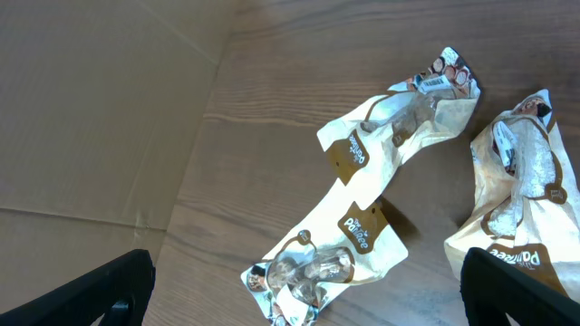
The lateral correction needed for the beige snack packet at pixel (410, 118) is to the right.
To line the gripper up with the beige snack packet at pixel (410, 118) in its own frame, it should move 6.1 inches right and 1.7 inches down.
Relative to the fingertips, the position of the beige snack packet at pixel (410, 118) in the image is higher.
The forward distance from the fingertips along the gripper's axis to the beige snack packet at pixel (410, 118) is 11.9 inches.
